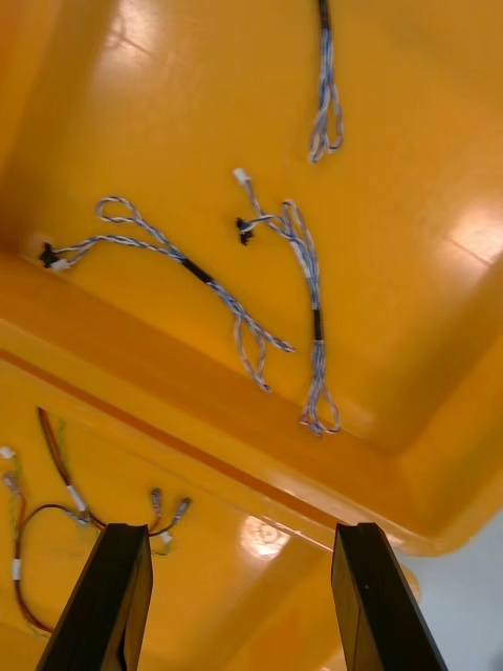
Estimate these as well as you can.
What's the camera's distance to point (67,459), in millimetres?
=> around 294 millimeters
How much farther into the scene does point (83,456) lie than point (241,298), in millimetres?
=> around 43 millimeters
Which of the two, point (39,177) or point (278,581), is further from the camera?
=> point (278,581)
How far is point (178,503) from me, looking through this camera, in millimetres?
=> around 303 millimeters
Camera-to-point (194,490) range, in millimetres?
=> around 298 millimeters
